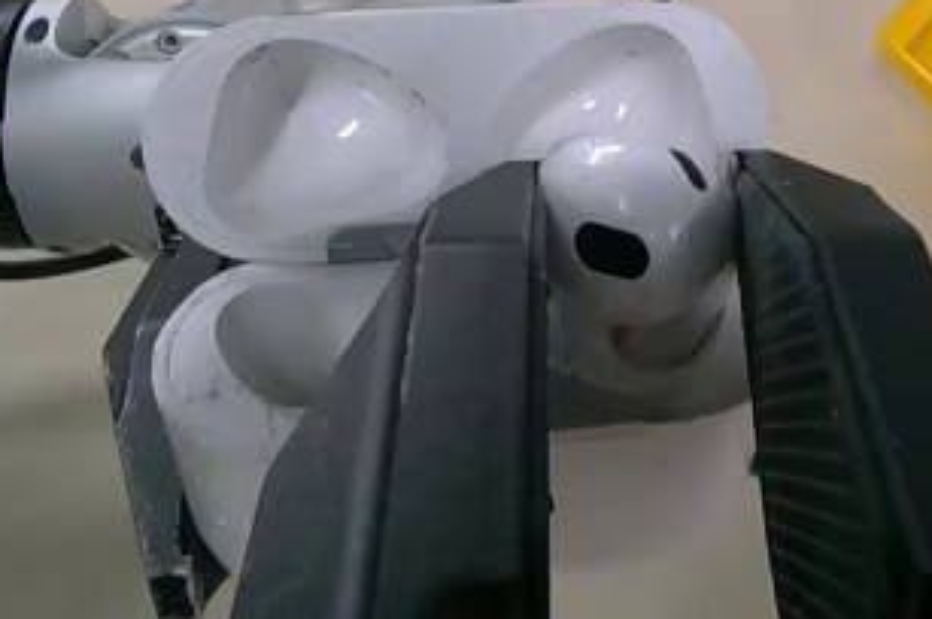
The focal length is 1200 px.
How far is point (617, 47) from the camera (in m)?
0.11
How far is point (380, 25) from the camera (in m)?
0.12
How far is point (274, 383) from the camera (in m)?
0.11
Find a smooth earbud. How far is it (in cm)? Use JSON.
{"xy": [611, 232], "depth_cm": 9.4}
